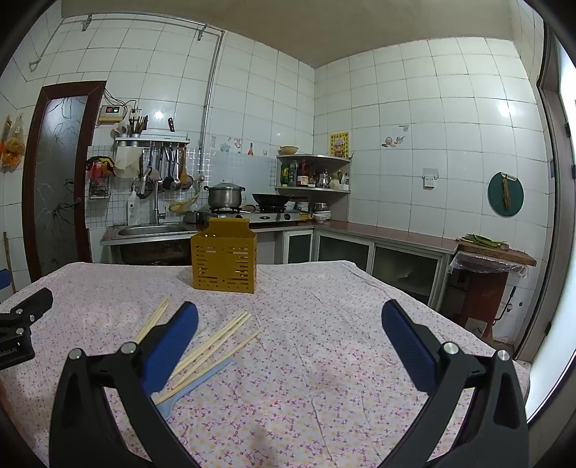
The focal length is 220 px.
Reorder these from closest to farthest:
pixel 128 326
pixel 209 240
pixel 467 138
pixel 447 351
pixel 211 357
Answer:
pixel 447 351, pixel 211 357, pixel 128 326, pixel 209 240, pixel 467 138

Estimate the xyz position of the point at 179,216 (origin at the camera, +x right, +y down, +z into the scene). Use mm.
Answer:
(-861, -161, 1609)

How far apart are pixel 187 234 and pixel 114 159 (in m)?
0.826

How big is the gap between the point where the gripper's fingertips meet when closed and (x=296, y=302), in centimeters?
35.5

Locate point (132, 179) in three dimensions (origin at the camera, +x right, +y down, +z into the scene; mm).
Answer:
(-1152, -425, 1308)

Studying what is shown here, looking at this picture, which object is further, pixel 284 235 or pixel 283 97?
pixel 283 97

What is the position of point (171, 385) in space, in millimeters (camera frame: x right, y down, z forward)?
(-146, 185, 201)

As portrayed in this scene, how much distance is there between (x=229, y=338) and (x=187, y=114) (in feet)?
5.950

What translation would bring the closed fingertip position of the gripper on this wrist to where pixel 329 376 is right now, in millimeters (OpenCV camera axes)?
(52, 146, 116)

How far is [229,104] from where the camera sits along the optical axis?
1718mm

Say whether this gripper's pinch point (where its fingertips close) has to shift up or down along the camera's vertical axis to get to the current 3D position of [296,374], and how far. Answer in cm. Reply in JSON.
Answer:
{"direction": "down", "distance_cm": 14.5}

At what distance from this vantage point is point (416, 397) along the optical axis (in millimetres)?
187

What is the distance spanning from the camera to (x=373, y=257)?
4.748 ft

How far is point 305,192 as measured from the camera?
7.868 feet

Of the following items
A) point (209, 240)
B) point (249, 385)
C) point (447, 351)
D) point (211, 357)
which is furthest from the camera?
point (209, 240)

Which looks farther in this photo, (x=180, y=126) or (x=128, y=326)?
(x=180, y=126)

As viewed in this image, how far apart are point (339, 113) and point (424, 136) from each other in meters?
1.029

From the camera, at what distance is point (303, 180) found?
6.980 feet

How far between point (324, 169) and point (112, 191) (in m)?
2.012

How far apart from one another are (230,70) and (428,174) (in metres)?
2.048

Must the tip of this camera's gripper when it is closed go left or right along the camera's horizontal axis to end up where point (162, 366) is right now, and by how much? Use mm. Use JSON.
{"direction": "left", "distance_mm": 50}

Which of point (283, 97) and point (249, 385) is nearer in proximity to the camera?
point (249, 385)

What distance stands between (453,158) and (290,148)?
1.556 m

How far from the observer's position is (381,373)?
0.242m

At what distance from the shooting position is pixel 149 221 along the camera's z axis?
4.721ft

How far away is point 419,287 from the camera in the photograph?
4.130 feet

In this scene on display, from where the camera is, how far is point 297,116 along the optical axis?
7.461 ft
